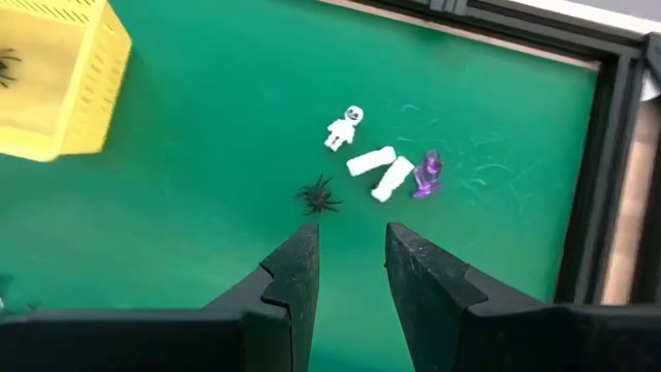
Pixel x=531, y=68 and the black spider seen at x=319, y=194 are 0.187 m apart.
In this image, the depth of pixel x=531, y=68 is roughly 0.254 m.
From the lens, pixel x=258, y=161 is about 0.249 m away.
The distance from the camera to the black spider seen at x=319, y=194 is 0.246 m.
The z-distance from the camera to pixel x=429, y=40 is 0.256 m.
